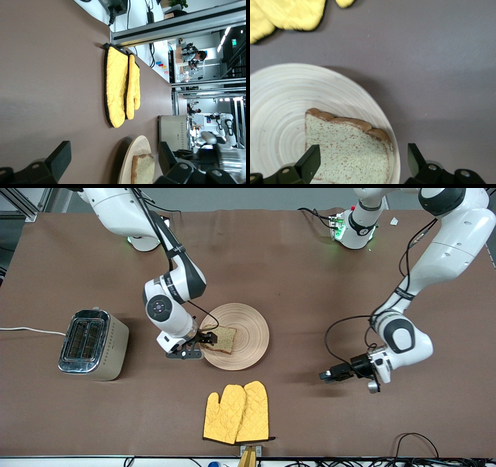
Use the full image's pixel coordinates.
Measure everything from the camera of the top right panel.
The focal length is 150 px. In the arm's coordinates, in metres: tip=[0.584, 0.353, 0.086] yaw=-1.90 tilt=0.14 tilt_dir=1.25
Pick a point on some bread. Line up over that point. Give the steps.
Bread: at (346, 153)
Where the gripper would land: (369, 134)
Offset right in the image ≈ -0.034 m
Offset up in the image ≈ -0.033 m
Image right, in the arm's axes = (cos(yaw), sin(yaw)) = (cos(-1.90), sin(-1.90)) = (-0.323, -0.946)
Image up, in the arm's axes = (-sin(yaw), cos(yaw)) = (0.946, -0.323)
Move = offset right × image right + offset up × image up = -0.034 × (-0.323, -0.946) + (-0.033) × (0.946, -0.323) = (-0.020, 0.043) m
New position = tip + move = (0.584, 0.353) + (-0.020, 0.043) = (0.564, 0.396) m
Distance to move = √((-0.020)² + 0.043²) = 0.047 m
Lined up before the move (within 0.02 m)? 0.047 ≥ 0.02, so no
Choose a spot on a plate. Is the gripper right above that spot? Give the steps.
Plate: at (276, 107)
Where the gripper would land: (369, 134)
Offset right in the image ≈ -0.149 m
Offset up in the image ≈ 0.030 m
Image right, in the arm's axes = (cos(yaw), sin(yaw)) = (cos(-1.90), sin(-1.90)) = (-0.323, -0.946)
Image up, in the arm's axes = (-sin(yaw), cos(yaw)) = (0.946, -0.323)
Move = offset right × image right + offset up × image up = -0.149 × (-0.323, -0.946) + 0.030 × (0.946, -0.323) = (0.077, 0.131) m
New position = tip + move = (0.584, 0.353) + (0.077, 0.131) = (0.661, 0.484) m
Distance to move = √(0.077² + 0.131²) = 0.152 m
Lined up (within 0.02 m)? 0.152 ≥ 0.02, so no
